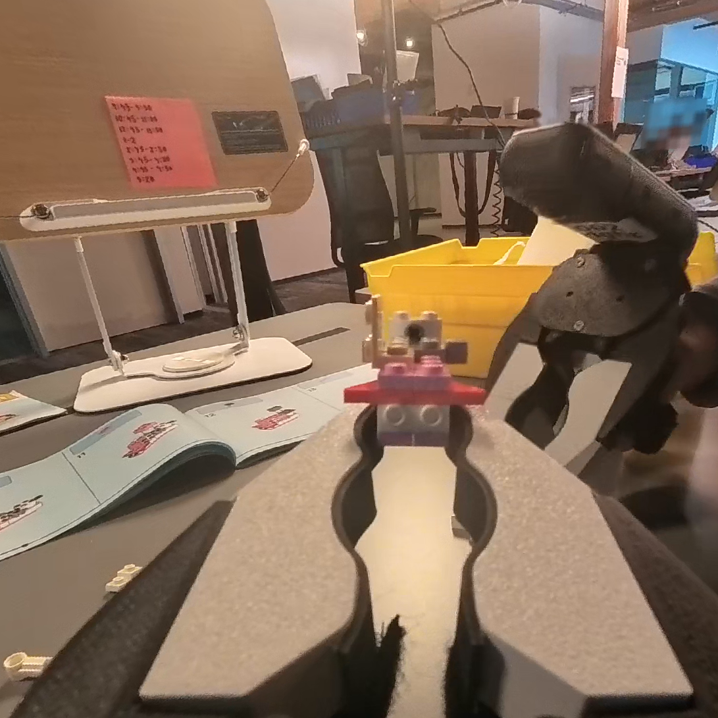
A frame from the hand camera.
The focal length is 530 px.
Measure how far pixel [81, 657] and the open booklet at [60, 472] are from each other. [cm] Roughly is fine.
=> The direct distance between pixel [81, 657] and the open booklet at [60, 472] works out to 37 centimeters.
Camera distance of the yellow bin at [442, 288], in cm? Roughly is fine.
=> The yellow bin at [442, 288] lies at roughly 47 centimeters from the camera.
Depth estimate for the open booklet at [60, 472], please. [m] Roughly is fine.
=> Measured from the camera, the open booklet at [60, 472] is 0.39 meters away.
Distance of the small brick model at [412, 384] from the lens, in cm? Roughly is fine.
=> The estimated depth of the small brick model at [412, 384] from the camera is 12 centimeters.
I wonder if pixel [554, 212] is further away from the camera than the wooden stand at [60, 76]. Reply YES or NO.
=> NO
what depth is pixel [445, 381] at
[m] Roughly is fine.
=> The depth of pixel [445, 381] is 0.12 meters.
